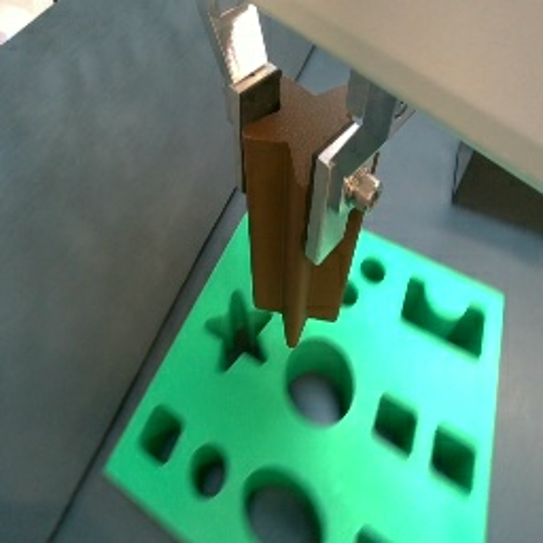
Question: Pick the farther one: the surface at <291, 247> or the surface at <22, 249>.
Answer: surface at <22, 249>

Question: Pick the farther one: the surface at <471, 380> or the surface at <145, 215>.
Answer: surface at <145, 215>

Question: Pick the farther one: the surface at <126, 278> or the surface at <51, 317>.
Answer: surface at <126, 278>

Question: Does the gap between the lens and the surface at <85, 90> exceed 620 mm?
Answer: no

